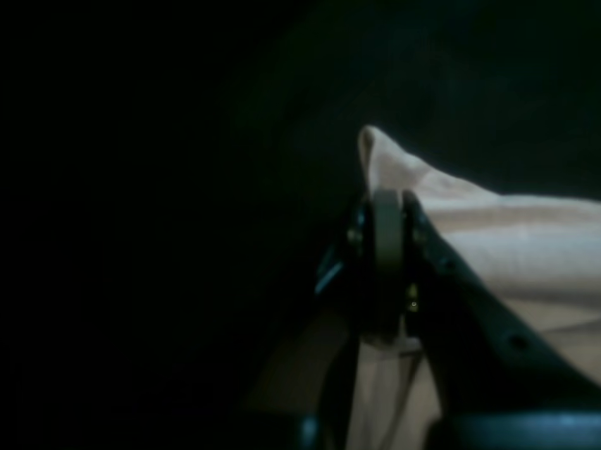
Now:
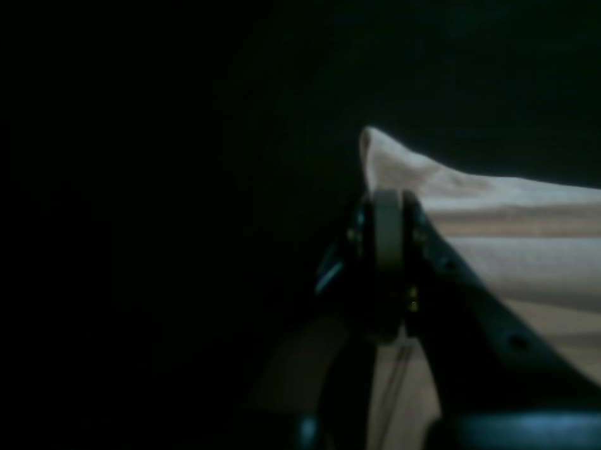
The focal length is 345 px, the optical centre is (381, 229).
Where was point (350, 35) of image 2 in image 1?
[324, 100]
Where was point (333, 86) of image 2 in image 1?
[302, 158]
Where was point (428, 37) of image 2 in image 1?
[409, 108]
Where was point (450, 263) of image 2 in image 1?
on the gripper
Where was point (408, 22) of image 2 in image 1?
[389, 89]
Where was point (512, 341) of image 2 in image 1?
on the gripper
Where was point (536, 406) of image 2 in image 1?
on the gripper
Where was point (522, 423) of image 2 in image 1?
on the gripper
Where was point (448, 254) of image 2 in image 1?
on the gripper
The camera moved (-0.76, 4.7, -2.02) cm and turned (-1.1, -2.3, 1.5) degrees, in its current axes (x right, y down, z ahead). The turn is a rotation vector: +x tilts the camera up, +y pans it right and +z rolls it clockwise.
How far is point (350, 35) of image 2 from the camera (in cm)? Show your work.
In image 1: (324, 100)
Lens distortion: small
Without the rotation = (324, 100) rotated by (1.1, 2.3, -1.5) degrees = (334, 95)
Disparity in y = 95 - 35 = 60 px
Pixels from centre = 95 - 229 = -134 px
Depth = (focal length · move down - pixels from centre · move ahead) / disparity = (345 · 4.7 - (-134) · (-2.02)) / 60 = (1621.5 - 270.68) / 60 = 1350.82 / 60 = 22.5 cm
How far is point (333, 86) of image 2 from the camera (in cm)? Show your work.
In image 1: (302, 158)
Lens distortion: small
Without the rotation = (302, 158) rotated by (1.1, 2.3, -1.5) degrees = (314, 154)
Disparity in y = 154 - 86 = 68 px
Pixels from centre = 154 - 229 = -75 px
Depth = (focal length · move down - pixels from centre · move ahead) / disparity = (345 · 4.7 - (-75) · (-2.02)) / 68 = (1621.5 - 151.5) / 68 = 1470 / 68 = 21.6 cm
